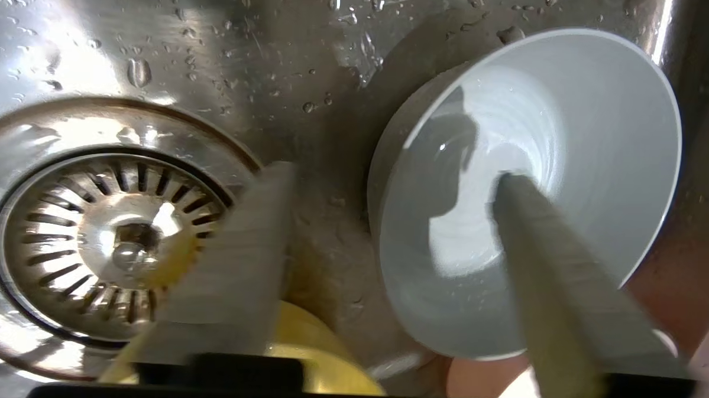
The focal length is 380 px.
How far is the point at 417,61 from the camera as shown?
0.529 feet

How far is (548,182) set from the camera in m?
0.165

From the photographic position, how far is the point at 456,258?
171 mm

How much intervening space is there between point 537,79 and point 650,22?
66 millimetres

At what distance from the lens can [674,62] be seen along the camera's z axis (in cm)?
16.7

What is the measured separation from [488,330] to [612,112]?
9.4 cm

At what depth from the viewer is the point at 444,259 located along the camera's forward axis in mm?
172

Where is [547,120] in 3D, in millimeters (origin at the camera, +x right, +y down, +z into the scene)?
(76, -31, 152)

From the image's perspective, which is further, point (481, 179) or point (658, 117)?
point (481, 179)

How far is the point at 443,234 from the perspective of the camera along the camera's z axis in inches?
6.83

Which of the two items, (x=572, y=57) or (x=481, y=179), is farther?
(x=481, y=179)

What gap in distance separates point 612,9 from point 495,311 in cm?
13.2

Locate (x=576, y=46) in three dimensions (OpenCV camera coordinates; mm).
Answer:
(69, -48, 120)

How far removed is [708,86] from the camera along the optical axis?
0.167 meters

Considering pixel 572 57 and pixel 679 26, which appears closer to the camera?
pixel 572 57

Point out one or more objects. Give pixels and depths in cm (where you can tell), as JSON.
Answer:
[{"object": "drain", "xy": [97, 237]}, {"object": "grey-blue bowl", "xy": [570, 137], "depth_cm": 15.1}]

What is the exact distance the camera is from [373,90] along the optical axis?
0.539 feet

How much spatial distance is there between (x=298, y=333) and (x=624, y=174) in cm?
13.6
